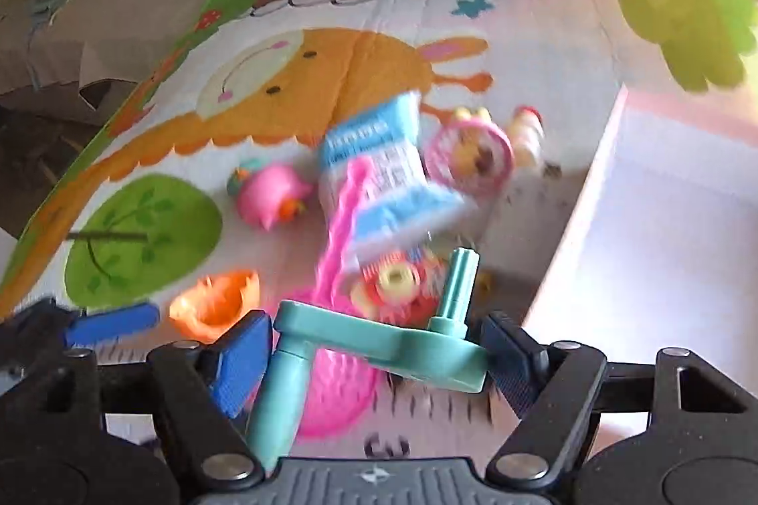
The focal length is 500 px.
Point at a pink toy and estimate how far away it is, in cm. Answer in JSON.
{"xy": [269, 194], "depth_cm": 32.8}
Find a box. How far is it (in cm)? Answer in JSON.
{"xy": [744, 246], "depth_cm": 24.8}
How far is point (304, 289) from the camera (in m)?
0.308
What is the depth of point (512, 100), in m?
0.382
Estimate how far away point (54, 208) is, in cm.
52.1
